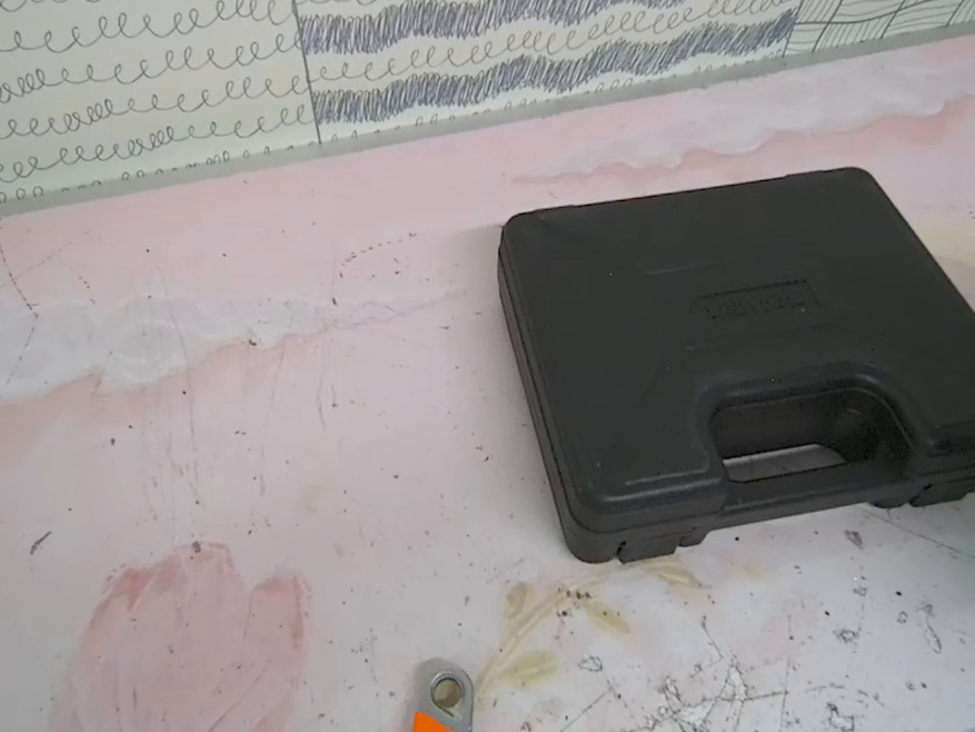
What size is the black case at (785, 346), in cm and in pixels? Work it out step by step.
Actual size ≈ 23.3 cm
Edges: (527, 396), (972, 311)
Apparent size = √((972 - 527)² + (396 - 311)²) = 453 px
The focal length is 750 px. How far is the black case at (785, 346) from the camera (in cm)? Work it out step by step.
Depth = focal length × actual size / apparent size = 750 × 23.3 / 453 = 38.6 cm
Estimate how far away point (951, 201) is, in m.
0.529
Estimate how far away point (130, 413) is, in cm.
43.4
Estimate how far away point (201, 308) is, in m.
0.480
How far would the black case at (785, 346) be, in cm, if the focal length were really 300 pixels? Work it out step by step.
Depth = focal length × actual size / apparent size = 300 × 23.3 / 453 = 15.4 cm
